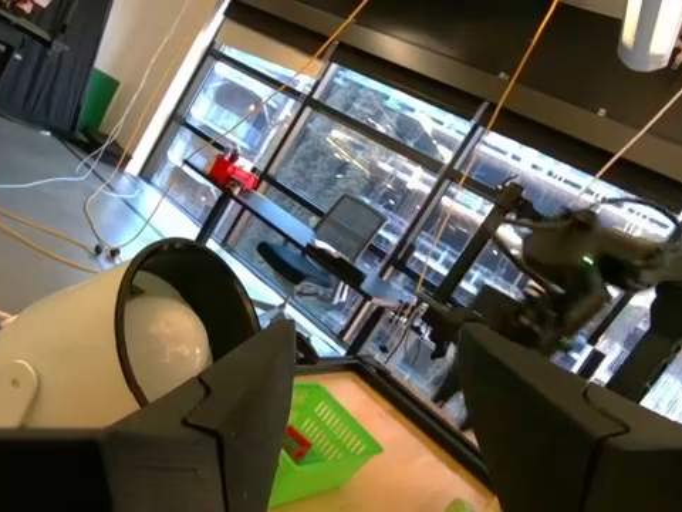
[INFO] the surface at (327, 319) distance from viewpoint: 3.49 m
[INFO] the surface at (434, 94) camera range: 3.66 m
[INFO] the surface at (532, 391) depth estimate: 0.07 m
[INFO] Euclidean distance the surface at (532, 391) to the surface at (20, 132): 5.28 m
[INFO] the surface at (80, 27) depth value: 4.26 m
